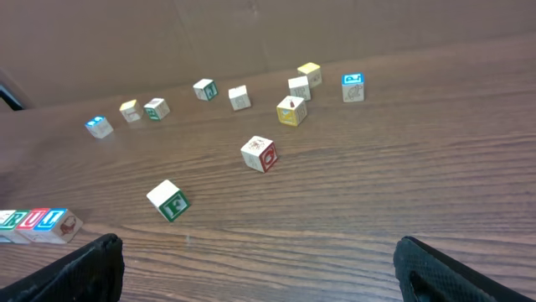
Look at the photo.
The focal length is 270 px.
**Question:** Determine the physical width of the pale cube @ (260, 153). (Unit: cm)
**Answer:** 4.0 cm

